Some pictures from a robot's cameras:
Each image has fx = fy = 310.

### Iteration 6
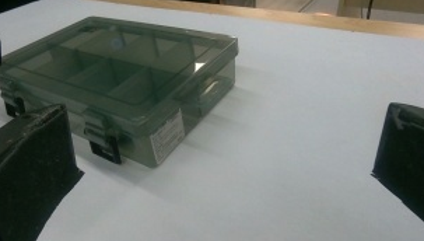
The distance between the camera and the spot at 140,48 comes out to 284 mm.
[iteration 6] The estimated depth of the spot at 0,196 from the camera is 59 mm.
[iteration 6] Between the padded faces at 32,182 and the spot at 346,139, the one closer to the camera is the padded faces at 32,182.

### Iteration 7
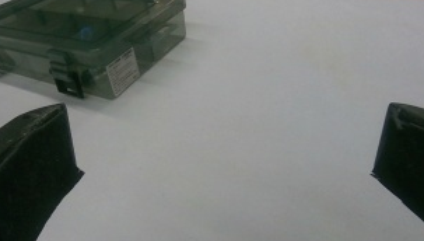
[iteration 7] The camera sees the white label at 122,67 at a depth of 251 mm.
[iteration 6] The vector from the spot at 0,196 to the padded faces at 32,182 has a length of 10 mm.
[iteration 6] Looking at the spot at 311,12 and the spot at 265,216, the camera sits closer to the spot at 265,216.
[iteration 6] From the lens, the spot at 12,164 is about 63 mm away.
